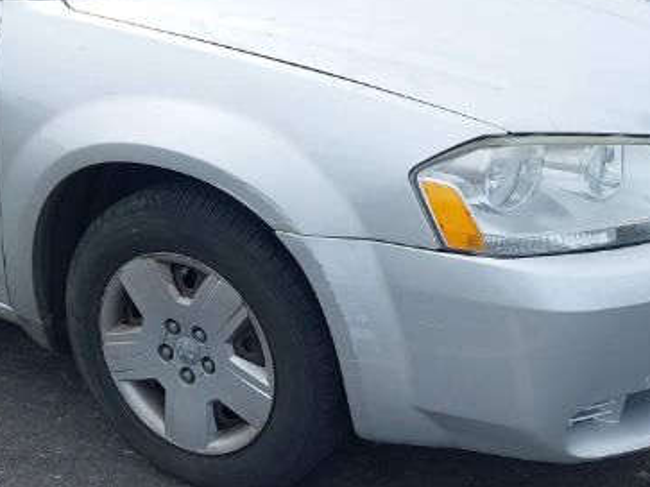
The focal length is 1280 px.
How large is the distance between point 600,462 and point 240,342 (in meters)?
0.99

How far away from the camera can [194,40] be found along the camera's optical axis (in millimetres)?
2863

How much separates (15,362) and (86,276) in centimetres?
85

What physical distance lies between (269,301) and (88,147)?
57 cm

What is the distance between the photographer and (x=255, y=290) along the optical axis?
2.78 meters

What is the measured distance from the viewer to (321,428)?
2.86 meters

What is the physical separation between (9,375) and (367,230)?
1545mm

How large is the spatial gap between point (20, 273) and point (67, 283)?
0.42 ft

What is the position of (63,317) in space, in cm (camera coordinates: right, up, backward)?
(-68, -20, -331)

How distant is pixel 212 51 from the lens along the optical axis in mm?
2823

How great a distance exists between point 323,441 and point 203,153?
0.70 metres

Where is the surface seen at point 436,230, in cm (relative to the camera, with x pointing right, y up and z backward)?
(22, 3, -258)

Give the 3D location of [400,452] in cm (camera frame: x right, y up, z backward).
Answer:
(19, -53, -332)

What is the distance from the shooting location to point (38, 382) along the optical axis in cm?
367

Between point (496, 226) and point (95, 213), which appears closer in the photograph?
point (496, 226)

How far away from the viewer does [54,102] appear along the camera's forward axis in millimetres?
2979

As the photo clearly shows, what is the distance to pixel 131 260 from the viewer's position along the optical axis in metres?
2.98

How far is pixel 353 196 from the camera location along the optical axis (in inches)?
103

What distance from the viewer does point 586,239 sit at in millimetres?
2623
